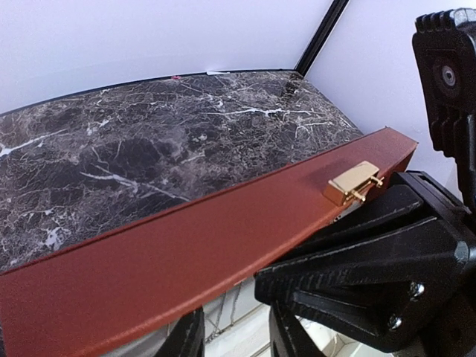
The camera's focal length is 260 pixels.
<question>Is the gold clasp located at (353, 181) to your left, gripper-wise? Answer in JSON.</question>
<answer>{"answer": false}</answer>
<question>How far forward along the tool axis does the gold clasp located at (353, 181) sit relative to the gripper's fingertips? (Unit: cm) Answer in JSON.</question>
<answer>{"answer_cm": 3.2}</answer>
